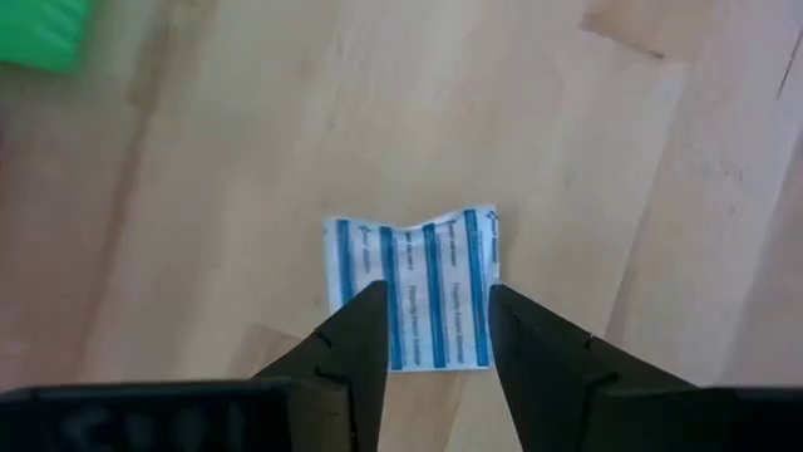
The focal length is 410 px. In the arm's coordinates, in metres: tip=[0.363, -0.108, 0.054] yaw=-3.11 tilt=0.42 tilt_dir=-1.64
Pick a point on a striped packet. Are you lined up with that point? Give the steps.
Striped packet: pixel (433, 258)
Going straight down, the gripper lands at: (428, 289)
Error right in the picture: about 0.001 m
Error up in the picture: about 0.012 m
Picture right, in the arm's axes = (cos(yaw), sin(yaw)) = (cos(-3.11), sin(-3.11)) = (-1.000, -0.032)
Picture up, in the arm's axes = (-sin(yaw), cos(yaw)) = (0.032, -1.000)
Move = error right * picture right + error up * picture up = 0.001 * (-1.000, -0.032) + 0.012 * (0.032, -1.000) = (-0.001, -0.012) m
Goal = tip + move = (0.363, -0.108) + (-0.001, -0.012) = (0.362, -0.120) m
Length of the move = sqrt((-0.001)^2 + (-0.012)^2) = 0.012 m
Lined up (within 0.02 m)? 0.012 < 0.02, so yes
